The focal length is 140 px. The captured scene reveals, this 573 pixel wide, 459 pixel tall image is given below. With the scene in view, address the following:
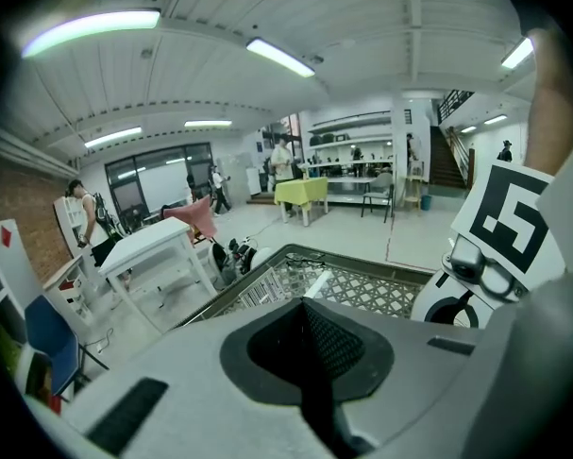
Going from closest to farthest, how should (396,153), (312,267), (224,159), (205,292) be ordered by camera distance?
(312,267), (205,292), (396,153), (224,159)

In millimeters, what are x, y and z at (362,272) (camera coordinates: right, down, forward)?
(250, 145, 428)

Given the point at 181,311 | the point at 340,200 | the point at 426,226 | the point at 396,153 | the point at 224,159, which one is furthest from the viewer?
the point at 224,159

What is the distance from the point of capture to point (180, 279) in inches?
63.69

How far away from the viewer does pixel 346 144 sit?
99.36 inches

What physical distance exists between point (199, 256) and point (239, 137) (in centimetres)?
498.6

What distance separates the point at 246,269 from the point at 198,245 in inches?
75.03

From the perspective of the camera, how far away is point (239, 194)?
5.06m

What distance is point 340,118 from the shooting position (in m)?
6.64

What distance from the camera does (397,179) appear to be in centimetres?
238.2

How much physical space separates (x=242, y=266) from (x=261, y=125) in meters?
4.92

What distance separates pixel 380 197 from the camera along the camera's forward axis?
1971 millimetres

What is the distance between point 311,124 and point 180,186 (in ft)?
25.72

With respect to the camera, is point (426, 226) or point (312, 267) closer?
point (312, 267)

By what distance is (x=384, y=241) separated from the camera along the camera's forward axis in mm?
1617

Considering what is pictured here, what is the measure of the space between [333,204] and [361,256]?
2.20 metres

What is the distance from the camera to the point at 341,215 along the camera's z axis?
266.0 cm

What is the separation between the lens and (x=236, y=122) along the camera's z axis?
365.3 centimetres

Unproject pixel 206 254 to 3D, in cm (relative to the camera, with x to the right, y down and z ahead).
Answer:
(-128.8, 40.0, 213.9)

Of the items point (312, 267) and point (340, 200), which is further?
point (340, 200)

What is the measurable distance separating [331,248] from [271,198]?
3.43 meters

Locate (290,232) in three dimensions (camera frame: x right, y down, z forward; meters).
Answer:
(0.061, 0.055, 2.330)

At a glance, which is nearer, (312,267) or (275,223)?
(312,267)
